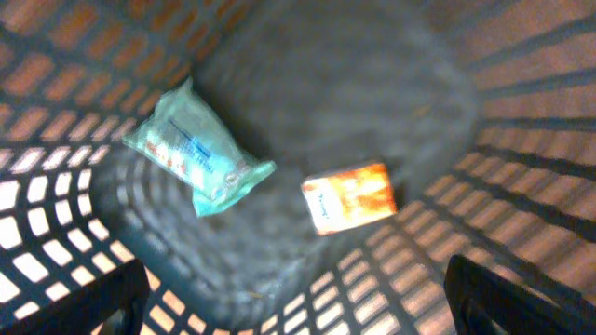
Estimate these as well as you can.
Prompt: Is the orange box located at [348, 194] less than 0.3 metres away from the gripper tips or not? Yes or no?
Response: Yes.

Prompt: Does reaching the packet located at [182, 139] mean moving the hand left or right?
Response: For the packet located at [182, 139], it's left.

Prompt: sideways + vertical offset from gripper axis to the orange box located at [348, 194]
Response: Go 0.046 metres to the right and 0.073 metres down.

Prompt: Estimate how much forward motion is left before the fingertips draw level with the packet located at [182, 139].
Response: About 0.172 metres along the axis.

